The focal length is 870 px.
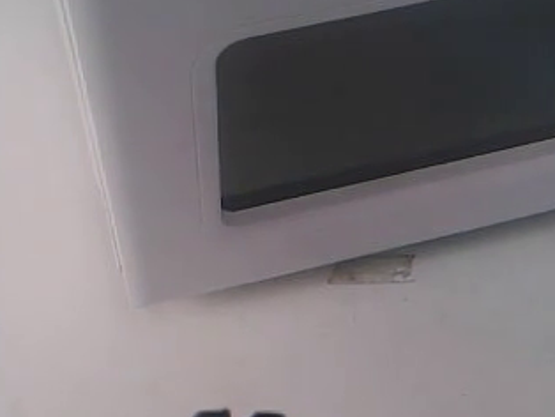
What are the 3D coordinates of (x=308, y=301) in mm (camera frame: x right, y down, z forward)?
(18, 55, 511)

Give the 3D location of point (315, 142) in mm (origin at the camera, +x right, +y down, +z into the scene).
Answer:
(18, -32, 426)

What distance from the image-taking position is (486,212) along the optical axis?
52.1cm

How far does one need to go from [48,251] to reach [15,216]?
0.122 feet

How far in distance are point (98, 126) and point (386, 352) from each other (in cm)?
22.2

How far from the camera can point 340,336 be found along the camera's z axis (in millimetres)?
497

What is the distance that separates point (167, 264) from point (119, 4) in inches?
6.89

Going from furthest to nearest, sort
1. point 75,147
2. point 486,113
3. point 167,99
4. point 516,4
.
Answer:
point 75,147
point 486,113
point 516,4
point 167,99

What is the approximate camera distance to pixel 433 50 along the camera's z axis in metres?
0.403

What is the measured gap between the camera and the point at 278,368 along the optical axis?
0.482 metres

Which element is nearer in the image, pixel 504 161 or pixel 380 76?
pixel 380 76

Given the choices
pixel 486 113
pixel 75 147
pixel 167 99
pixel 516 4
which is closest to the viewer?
pixel 167 99

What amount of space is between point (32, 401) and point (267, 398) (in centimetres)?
12.8

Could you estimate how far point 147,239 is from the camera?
426 millimetres

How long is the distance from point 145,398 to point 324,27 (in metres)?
0.225

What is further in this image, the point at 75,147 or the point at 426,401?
the point at 75,147

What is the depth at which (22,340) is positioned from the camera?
0.485m

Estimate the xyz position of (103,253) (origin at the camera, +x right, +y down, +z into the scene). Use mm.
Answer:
(-107, 28, 526)

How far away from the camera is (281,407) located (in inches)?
18.38

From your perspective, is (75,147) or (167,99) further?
(75,147)

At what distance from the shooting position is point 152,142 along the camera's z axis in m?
0.371

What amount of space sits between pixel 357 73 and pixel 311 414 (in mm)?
185

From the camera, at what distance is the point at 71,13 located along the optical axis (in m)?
0.311
